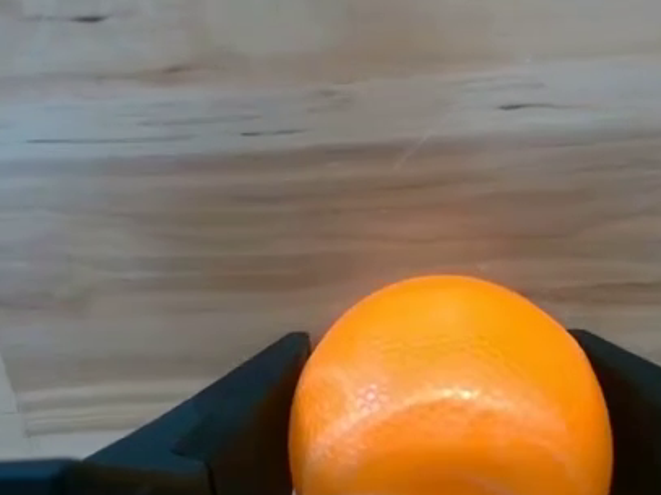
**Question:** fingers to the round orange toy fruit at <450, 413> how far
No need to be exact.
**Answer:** 4 cm

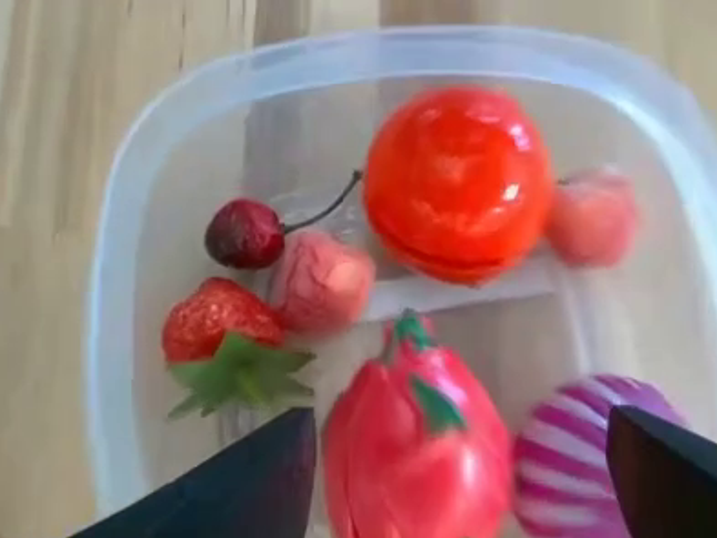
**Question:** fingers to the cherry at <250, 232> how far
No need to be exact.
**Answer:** 9 cm

